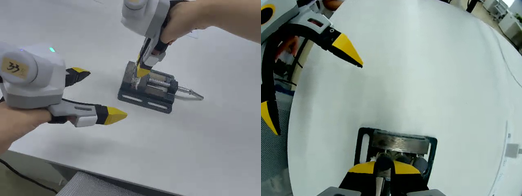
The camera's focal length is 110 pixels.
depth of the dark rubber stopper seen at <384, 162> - 10.2 cm.
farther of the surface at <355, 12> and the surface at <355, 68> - The surface at <355, 12>.
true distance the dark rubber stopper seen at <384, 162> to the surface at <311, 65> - 25.2 cm.
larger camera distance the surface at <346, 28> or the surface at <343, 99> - The surface at <346, 28>.
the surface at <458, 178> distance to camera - 15.9 cm.
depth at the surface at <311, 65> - 20.8 cm.
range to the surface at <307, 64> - 20.9 cm.
